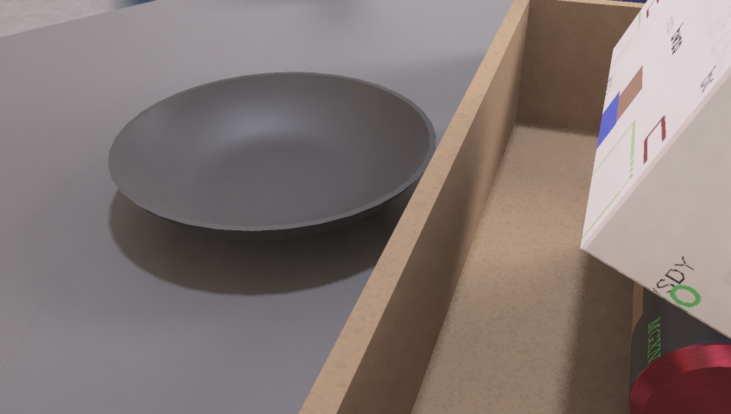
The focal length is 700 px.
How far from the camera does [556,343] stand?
0.853ft

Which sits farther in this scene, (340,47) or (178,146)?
(340,47)

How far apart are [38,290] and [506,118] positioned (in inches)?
9.15

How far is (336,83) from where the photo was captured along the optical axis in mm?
399

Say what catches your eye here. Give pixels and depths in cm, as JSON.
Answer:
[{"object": "bowl", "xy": [272, 154], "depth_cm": 37.7}]

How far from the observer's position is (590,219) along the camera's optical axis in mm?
165

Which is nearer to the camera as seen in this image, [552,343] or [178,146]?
[552,343]

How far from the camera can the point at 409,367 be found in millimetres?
218

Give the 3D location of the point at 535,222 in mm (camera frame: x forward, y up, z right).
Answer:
(324, -7, 79)

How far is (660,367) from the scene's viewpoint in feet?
0.645

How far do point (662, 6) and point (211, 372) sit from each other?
20.5 centimetres

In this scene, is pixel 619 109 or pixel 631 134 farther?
pixel 619 109

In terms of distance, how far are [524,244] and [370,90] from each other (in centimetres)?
13.1

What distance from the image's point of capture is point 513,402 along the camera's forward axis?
0.238 metres

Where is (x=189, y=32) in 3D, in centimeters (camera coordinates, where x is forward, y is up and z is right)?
(54.5, 13.5, -13.7)

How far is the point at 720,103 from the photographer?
134 millimetres

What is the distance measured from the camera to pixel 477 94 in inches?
10.67

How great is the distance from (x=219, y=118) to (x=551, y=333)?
0.219 m
